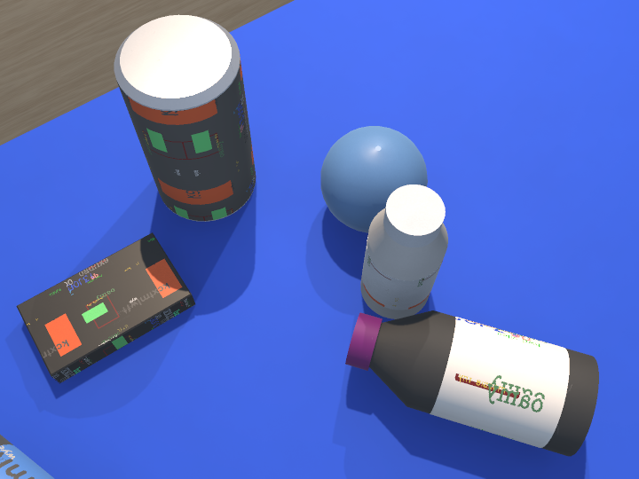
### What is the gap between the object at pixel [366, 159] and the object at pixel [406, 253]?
0.2 inches.

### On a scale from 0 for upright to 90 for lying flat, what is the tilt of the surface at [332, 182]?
28 degrees.

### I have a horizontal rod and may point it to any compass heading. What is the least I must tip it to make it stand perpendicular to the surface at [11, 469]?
41 degrees.

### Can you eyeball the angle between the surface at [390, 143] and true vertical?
74 degrees.

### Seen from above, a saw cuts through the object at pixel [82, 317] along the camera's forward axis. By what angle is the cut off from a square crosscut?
34 degrees.

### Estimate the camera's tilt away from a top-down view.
28 degrees.

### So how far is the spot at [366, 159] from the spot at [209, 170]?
3.6 inches.

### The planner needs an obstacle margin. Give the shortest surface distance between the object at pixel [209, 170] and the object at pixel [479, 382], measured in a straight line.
4.4 inches.

